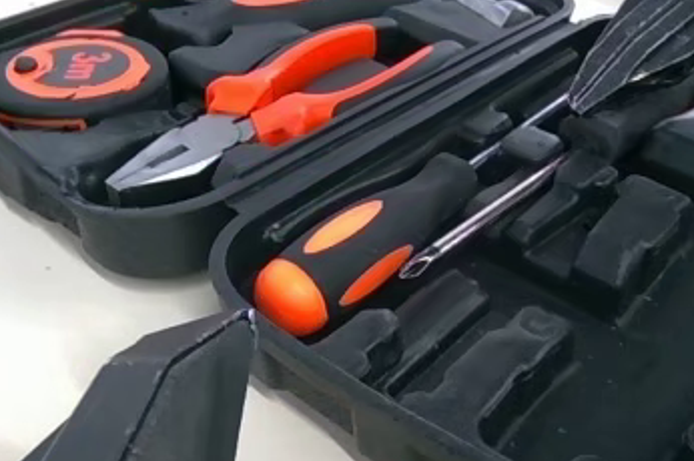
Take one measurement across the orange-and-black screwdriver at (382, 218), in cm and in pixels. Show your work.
True span ≈ 2.1 cm
Edges: (365, 197), (410, 253)
Span in pixels = √((410 − 365)² + (253 − 197)²) = 72 px
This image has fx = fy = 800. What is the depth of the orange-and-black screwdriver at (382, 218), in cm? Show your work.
Distance = focal length × true span ÷ span in pixels = 800 × 2.1 ÷ 72 = 23.3 cm
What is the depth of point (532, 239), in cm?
23.6
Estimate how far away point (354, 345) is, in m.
0.188
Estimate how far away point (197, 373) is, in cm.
8.1
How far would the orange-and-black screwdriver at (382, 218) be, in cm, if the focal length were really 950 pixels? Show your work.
Distance = focal length × true span ÷ span in pixels = 950 × 2.1 ÷ 72 = 27.7 cm
